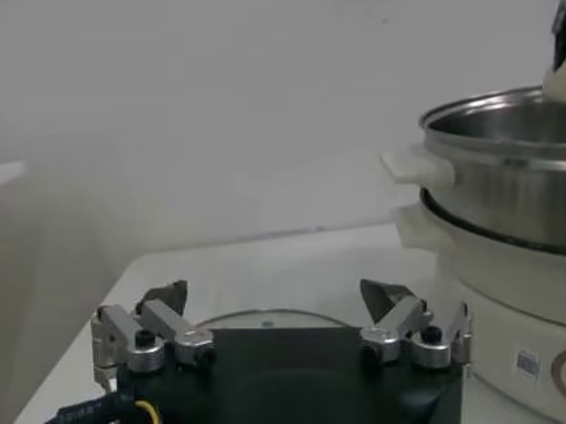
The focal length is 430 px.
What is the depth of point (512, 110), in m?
0.446
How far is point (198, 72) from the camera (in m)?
0.691
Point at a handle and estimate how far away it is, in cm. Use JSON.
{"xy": [419, 168], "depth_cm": 34.1}
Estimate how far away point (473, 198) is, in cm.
31.1
